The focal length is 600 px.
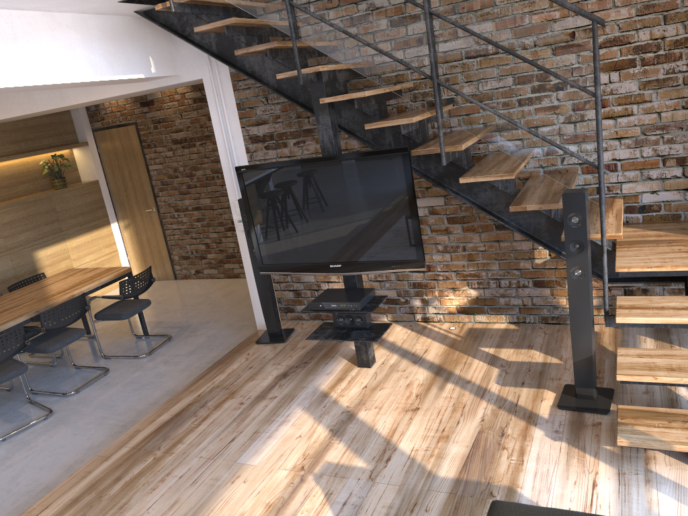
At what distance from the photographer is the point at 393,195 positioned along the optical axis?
3.53 m

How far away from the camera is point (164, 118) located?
735 centimetres

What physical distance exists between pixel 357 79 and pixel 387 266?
1.54 meters

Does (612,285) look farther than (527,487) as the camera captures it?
Yes

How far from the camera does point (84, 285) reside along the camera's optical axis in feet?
18.2

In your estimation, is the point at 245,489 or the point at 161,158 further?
the point at 161,158

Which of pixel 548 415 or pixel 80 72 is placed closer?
pixel 548 415

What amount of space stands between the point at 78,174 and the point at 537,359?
6.66 meters

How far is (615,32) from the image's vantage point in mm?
3626

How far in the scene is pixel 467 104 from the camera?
10.4 ft

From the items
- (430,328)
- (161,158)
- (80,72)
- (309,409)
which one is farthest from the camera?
(161,158)

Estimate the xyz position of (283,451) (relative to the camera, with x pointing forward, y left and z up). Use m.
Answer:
(3.37, 0.34, -1.04)

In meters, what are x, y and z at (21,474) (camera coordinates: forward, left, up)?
(3.97, 2.14, -1.38)

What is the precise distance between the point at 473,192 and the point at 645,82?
122cm

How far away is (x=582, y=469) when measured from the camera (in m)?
2.80

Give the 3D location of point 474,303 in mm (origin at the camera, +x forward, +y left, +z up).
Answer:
(4574, -1003, -278)

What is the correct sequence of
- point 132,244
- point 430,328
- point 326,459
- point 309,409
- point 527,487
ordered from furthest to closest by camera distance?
point 132,244
point 430,328
point 309,409
point 326,459
point 527,487

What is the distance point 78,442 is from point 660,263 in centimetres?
395

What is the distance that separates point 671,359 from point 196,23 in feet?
12.1

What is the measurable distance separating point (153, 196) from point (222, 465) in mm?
5261

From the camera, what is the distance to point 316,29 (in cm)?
338

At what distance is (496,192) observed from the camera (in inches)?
148

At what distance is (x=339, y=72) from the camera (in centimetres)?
394
